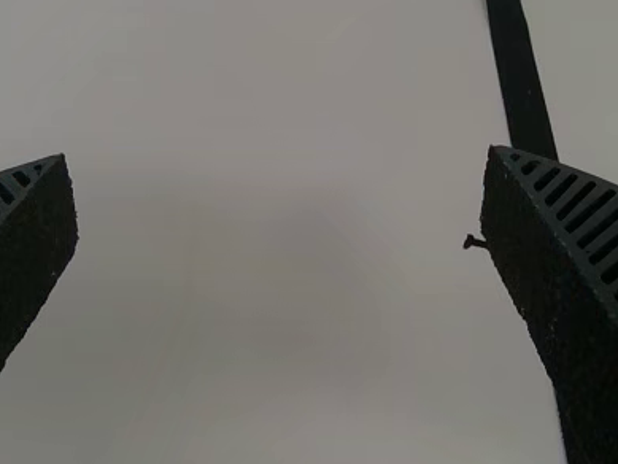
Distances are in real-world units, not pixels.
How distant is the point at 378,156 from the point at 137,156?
0.437 ft

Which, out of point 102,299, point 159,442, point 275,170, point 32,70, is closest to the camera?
point 159,442

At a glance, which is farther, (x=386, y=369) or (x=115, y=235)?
(x=115, y=235)

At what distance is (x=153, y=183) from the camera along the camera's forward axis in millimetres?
334

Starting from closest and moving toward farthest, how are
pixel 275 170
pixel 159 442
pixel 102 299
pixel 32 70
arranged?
pixel 159 442 → pixel 102 299 → pixel 275 170 → pixel 32 70

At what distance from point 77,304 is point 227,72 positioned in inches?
6.49

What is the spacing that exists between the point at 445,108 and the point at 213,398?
205mm

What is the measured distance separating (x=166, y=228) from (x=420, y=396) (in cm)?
14.7

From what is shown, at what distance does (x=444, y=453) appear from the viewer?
0.262 meters

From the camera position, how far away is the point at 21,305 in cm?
10.3

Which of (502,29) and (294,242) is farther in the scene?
(502,29)

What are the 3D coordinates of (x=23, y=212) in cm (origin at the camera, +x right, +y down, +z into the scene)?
(-4.7, -0.3, 10.3)

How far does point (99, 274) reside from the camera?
12.05 inches

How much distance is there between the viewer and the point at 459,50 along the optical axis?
38.6cm

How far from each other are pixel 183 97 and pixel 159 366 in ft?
0.533

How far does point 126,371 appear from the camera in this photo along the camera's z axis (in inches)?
11.07

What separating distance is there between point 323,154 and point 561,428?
0.176 meters

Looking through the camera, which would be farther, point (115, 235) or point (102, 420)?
point (115, 235)

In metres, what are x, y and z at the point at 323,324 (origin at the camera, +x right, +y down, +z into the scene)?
(0.007, 0.042, 0.292)

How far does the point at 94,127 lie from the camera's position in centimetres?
35.5

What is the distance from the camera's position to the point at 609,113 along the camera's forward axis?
1.169 ft

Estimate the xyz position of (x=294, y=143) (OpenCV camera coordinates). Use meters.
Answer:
(-0.008, -0.050, 0.347)

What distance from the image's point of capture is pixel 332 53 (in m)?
0.385
